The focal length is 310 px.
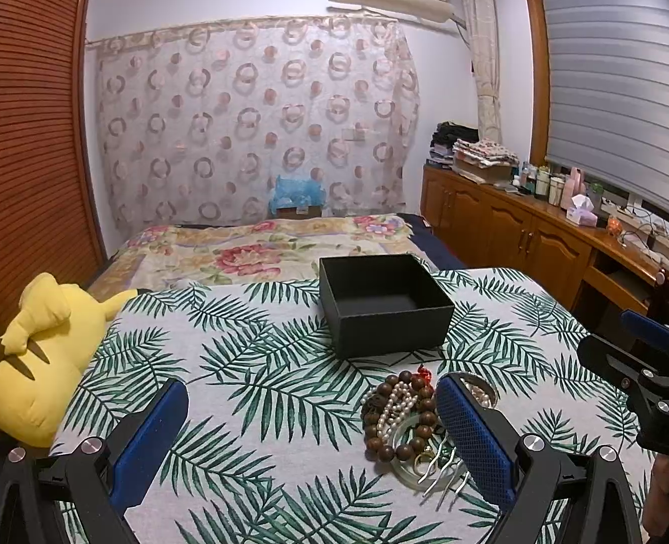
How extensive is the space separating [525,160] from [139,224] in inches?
108.53

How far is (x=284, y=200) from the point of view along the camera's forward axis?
2060 mm

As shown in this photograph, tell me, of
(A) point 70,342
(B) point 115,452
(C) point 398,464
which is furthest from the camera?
(A) point 70,342

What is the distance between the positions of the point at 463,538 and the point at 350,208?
2215 millimetres

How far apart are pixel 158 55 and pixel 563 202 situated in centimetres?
262.1

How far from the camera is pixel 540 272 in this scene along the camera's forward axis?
4.130ft

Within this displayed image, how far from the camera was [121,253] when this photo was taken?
45.27 inches

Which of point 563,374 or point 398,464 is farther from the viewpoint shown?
point 563,374

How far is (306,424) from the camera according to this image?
0.793 feet

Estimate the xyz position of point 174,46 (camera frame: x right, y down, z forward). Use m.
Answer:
(-1.028, -1.550, 1.453)

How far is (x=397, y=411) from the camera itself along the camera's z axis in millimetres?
247

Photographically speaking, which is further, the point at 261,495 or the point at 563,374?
the point at 563,374

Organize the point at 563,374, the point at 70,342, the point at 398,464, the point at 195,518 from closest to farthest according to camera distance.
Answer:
the point at 195,518 < the point at 398,464 < the point at 563,374 < the point at 70,342

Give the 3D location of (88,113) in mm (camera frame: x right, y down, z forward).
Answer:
(-1717, -1187, 1461)

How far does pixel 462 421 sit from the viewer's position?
0.09 metres

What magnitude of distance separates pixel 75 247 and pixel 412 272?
1206 millimetres

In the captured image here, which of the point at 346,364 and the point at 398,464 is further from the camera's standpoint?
the point at 346,364

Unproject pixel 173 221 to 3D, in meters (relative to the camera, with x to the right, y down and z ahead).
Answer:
(-1.158, -0.382, 2.001)

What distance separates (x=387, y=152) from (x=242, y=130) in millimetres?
1028

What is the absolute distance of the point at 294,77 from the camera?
1.78 metres

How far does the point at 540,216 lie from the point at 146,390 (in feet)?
5.22

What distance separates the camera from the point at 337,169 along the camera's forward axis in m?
2.13

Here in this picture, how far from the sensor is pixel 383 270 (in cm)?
41.5
